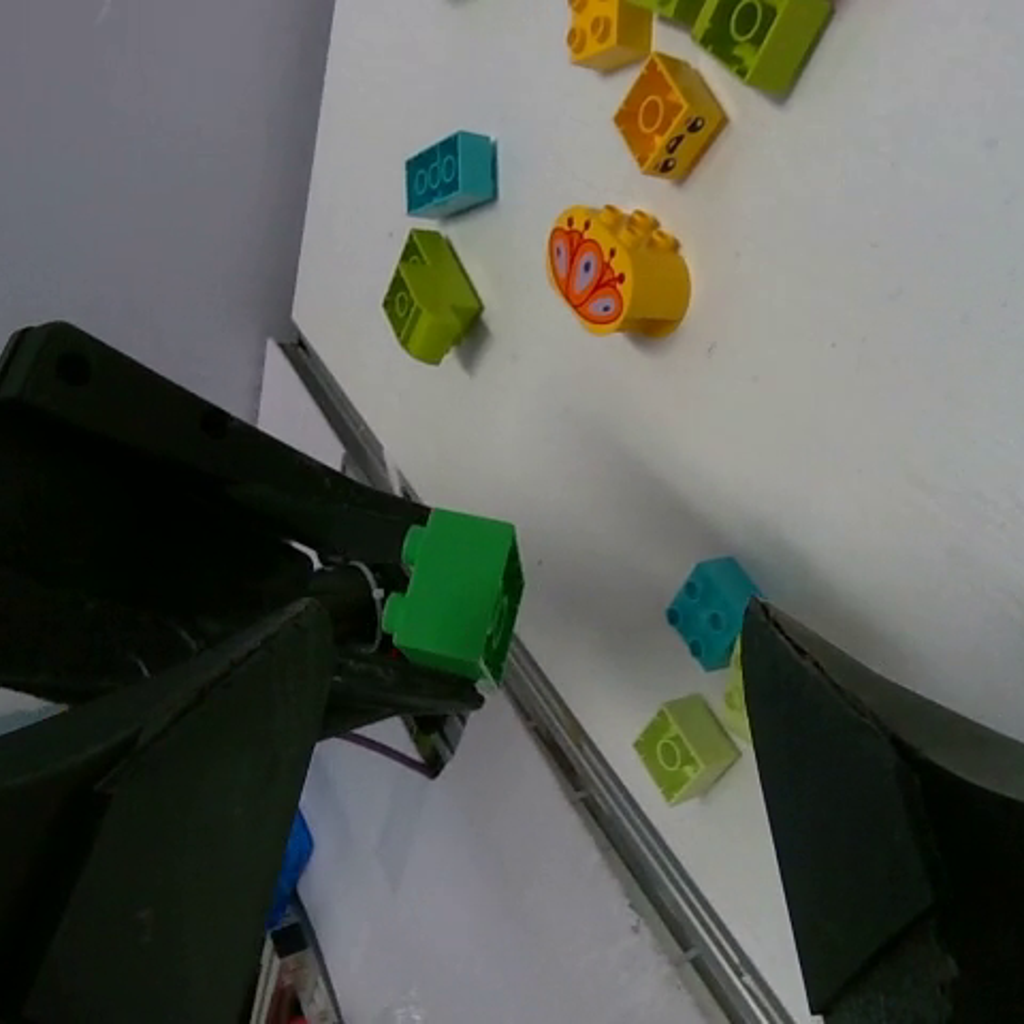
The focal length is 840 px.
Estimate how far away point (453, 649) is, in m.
0.177
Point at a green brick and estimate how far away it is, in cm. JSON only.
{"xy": [683, 747], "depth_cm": 34.2}
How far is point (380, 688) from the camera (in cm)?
19.8
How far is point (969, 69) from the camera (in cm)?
24.3
